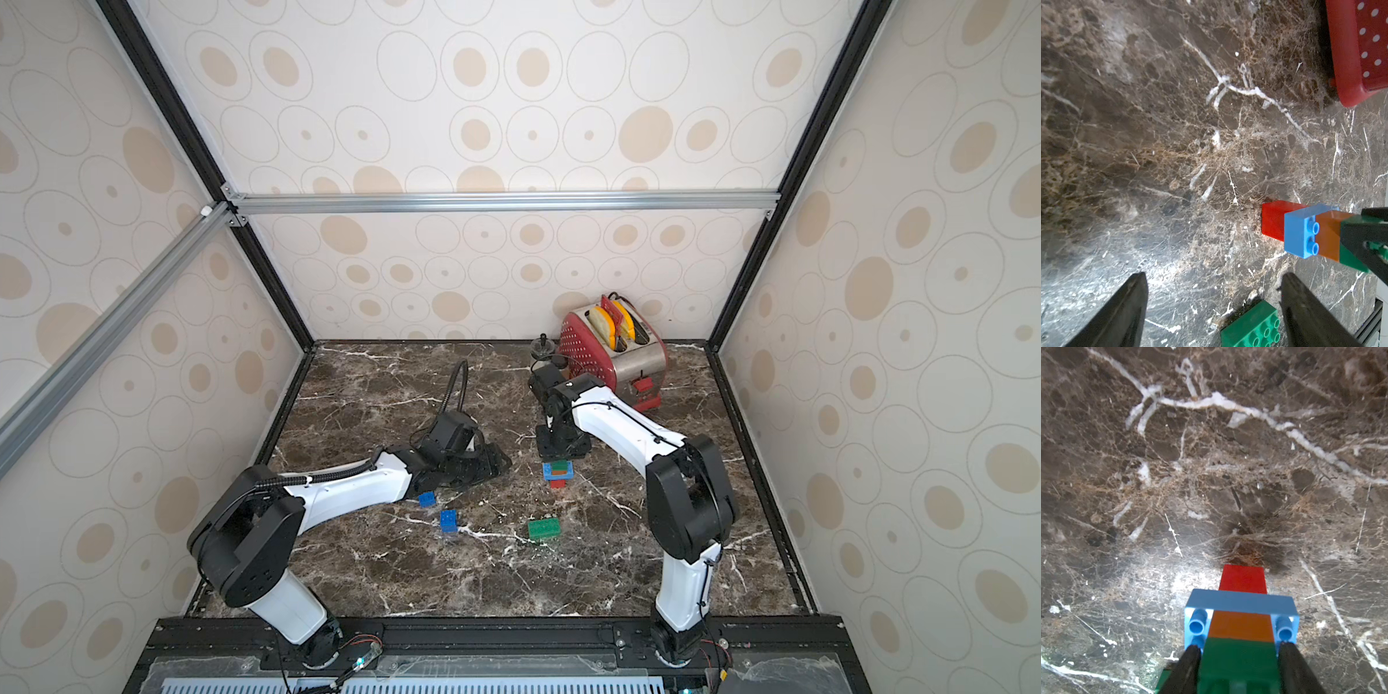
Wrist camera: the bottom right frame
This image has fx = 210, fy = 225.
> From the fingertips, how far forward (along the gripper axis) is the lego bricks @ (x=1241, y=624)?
Approximately 1.4 cm.
